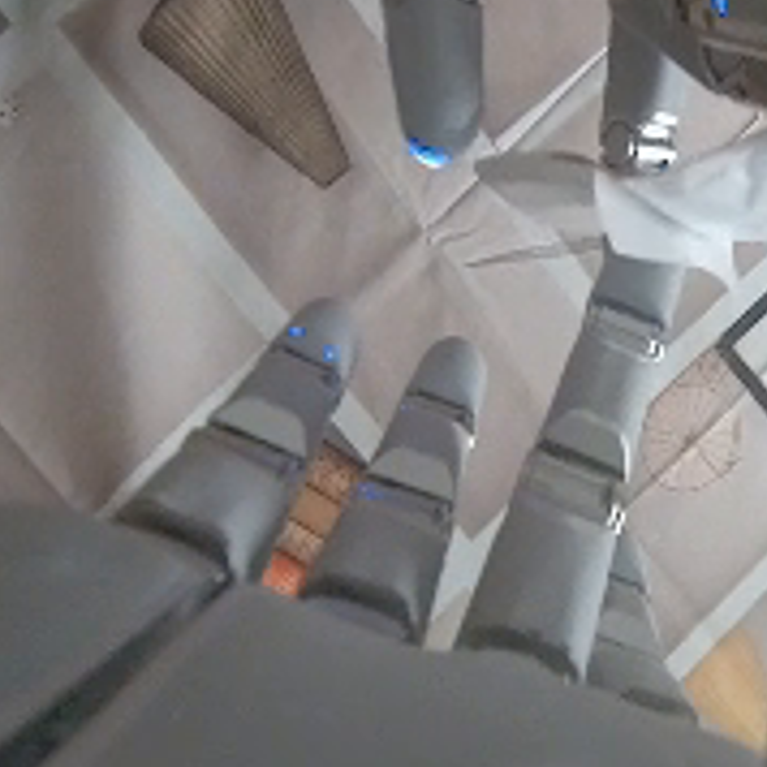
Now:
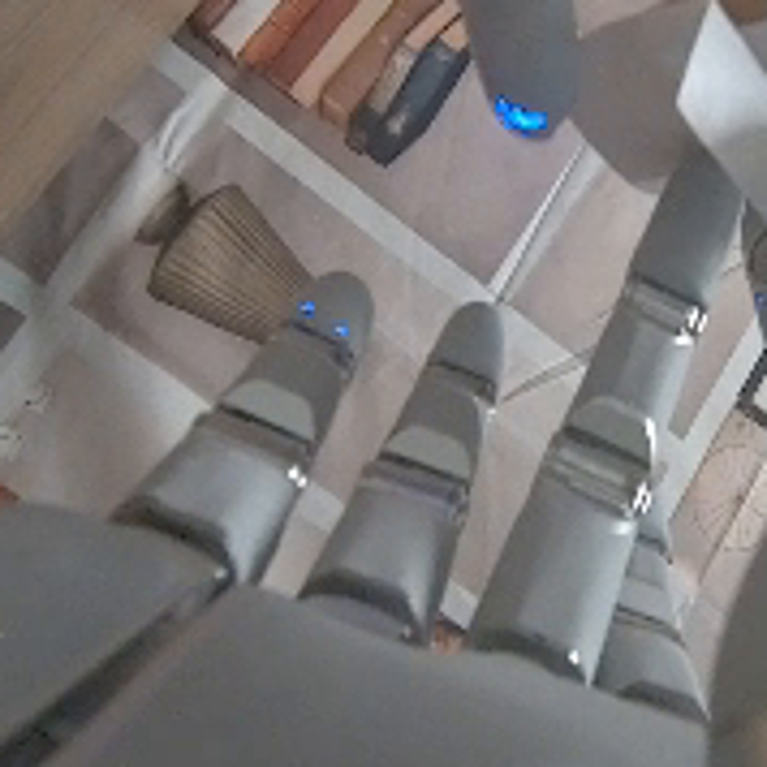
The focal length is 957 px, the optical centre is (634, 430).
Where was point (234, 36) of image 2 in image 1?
out of view
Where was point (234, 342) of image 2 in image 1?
[220, 122]
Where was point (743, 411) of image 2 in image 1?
[711, 356]
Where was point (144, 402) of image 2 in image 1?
[111, 154]
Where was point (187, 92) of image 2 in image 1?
out of view
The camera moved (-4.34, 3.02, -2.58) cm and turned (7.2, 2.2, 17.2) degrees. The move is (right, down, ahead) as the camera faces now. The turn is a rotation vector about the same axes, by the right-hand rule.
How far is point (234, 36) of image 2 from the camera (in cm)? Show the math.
Same point in image 1: out of view, so can't triangulate
Depth ≈ 56.9 cm
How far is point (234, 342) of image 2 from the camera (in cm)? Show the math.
Same point in image 1: (220, 122)
Lens distortion: small, but non-square pixels can throw off triangulation
Depth ≈ 55.0 cm
